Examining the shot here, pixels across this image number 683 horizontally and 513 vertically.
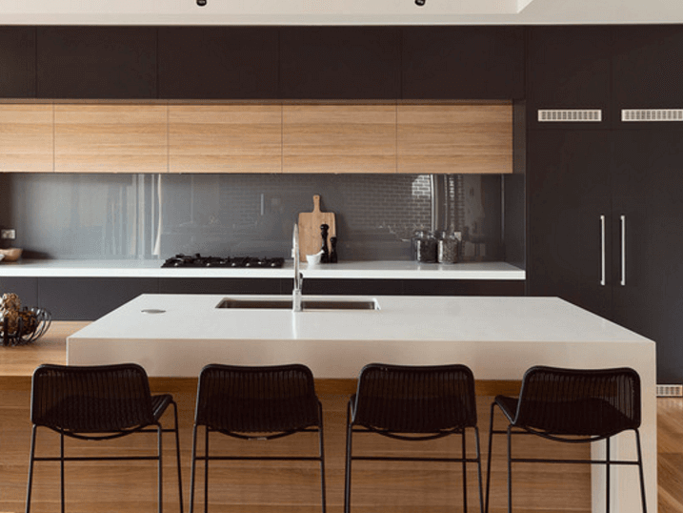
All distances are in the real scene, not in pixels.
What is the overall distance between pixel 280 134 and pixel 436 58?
1.22 m

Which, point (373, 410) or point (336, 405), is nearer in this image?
point (373, 410)

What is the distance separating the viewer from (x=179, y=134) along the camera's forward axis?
5883 millimetres

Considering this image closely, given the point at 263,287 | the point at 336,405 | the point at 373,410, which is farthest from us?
the point at 263,287

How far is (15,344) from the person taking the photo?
11.0 feet

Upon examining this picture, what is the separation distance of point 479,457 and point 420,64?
3.55 meters

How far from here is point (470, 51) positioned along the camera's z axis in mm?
5792

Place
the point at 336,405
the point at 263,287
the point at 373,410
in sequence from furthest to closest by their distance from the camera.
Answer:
1. the point at 263,287
2. the point at 336,405
3. the point at 373,410

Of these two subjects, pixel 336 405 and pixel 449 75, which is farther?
pixel 449 75

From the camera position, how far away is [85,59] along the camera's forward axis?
551 cm

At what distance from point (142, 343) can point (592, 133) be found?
4.02 m

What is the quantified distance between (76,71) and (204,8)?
1049 millimetres

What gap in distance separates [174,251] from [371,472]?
3.46m

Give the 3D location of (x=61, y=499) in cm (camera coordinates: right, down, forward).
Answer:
(-107, 93, 297)

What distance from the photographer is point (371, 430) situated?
2.77 m

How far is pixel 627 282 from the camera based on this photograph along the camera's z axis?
19.5ft

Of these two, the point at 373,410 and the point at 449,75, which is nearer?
the point at 373,410

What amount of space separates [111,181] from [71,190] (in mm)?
328

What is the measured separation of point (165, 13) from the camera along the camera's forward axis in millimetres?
5248

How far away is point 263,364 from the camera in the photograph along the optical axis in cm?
303

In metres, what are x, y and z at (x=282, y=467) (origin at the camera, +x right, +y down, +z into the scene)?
(-0.25, 0.87, 3.32)

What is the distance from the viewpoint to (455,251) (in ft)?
20.7

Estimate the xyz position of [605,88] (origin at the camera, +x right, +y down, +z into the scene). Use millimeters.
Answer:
(1811, -1173, 5898)
